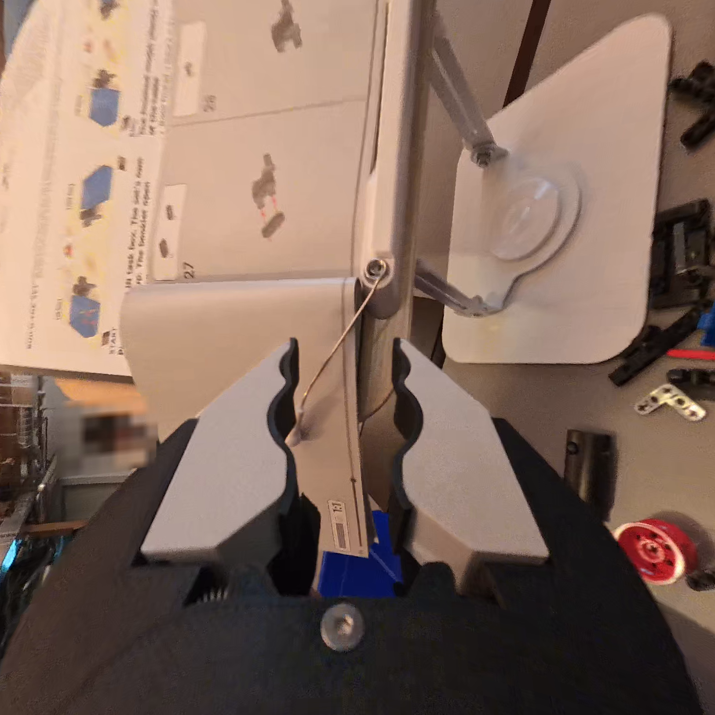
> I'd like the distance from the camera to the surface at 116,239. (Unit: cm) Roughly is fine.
21
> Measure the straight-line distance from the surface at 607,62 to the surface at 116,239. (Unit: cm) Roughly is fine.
35
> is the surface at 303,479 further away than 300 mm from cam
no
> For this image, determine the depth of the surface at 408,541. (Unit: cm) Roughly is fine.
7
